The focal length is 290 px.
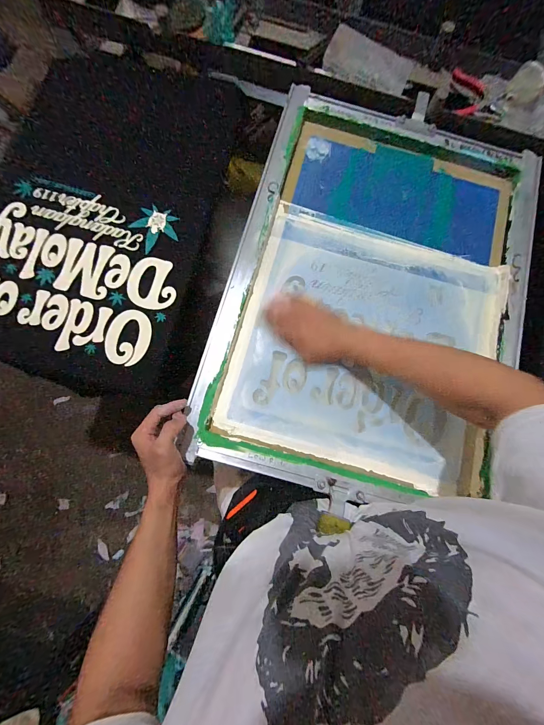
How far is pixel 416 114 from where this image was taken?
2.041 ft

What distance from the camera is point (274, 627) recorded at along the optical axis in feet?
0.771

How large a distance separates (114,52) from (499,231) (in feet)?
2.849

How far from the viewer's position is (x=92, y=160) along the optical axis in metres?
0.614

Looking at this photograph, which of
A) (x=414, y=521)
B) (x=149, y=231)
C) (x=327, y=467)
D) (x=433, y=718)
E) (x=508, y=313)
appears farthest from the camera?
(x=149, y=231)

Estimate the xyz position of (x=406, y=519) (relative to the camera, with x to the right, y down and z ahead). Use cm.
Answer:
(14.9, 17.5, 30.9)

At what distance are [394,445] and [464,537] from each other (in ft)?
0.865

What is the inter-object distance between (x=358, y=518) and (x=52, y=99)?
3.098 feet

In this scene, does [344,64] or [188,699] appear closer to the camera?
[188,699]

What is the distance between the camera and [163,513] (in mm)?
380

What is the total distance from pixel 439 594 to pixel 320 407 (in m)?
0.323

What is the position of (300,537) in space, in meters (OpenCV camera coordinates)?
(0.038, 0.234, 0.375)

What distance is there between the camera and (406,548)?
28.3 cm

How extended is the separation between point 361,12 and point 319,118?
28.6 cm

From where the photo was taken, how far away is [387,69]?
638 mm

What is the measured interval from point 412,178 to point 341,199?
0.533ft

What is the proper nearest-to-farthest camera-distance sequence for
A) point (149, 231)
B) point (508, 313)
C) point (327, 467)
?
point (327, 467) → point (508, 313) → point (149, 231)

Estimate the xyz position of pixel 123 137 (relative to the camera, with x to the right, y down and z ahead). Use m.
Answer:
(-0.299, -0.452, 0.623)

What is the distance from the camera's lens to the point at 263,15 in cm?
68.9

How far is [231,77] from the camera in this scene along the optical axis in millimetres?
647

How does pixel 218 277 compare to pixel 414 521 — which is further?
pixel 218 277

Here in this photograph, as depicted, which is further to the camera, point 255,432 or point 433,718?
point 255,432

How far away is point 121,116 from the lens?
2.053 ft
